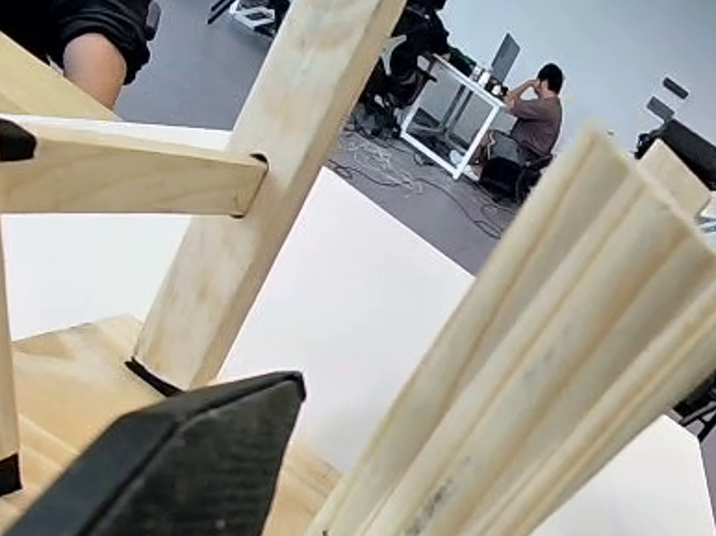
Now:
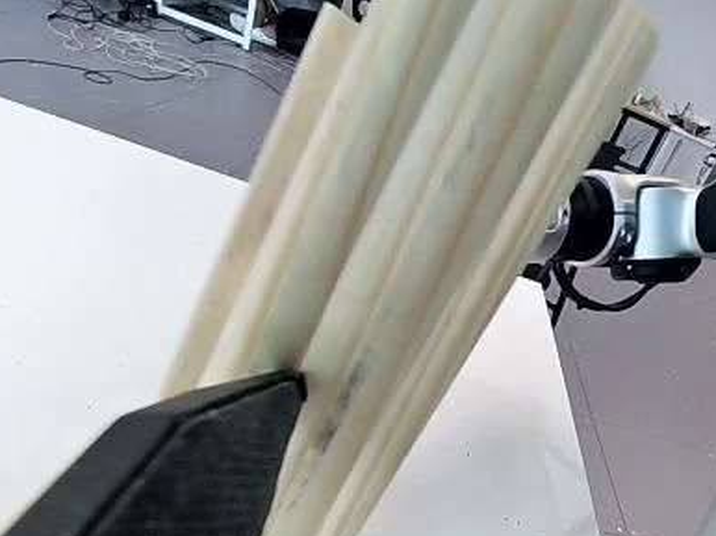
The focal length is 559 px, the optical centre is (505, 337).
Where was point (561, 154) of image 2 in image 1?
moved
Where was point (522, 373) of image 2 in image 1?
[689, 519]
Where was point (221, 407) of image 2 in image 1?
on the gripper
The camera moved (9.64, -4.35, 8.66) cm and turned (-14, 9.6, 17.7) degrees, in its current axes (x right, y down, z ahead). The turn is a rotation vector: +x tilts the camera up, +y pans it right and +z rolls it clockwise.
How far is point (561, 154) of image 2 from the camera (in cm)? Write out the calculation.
Same point in image 1: it moved, so can't triangulate
Estimated depth ≈ 10.9 cm
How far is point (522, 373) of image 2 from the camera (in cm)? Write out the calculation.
Same point in image 1: (689, 519)
Lens distortion: small
With the camera's turn undone = (689, 519) rotated by (14, -9.6, -17.7) degrees = (608, 329)
Parallax in x = 608 - 522 = 86 px
Pixels from centre = 608 - 505 = 103 px
Depth = (focal length × move right - pixels from centre × move ahead) / parallax = (559 × 9.64 - 103 × 8.66) / 86 = (5388.76 - 891.98) / 86 = 4496.78 / 86 = 52.3 cm
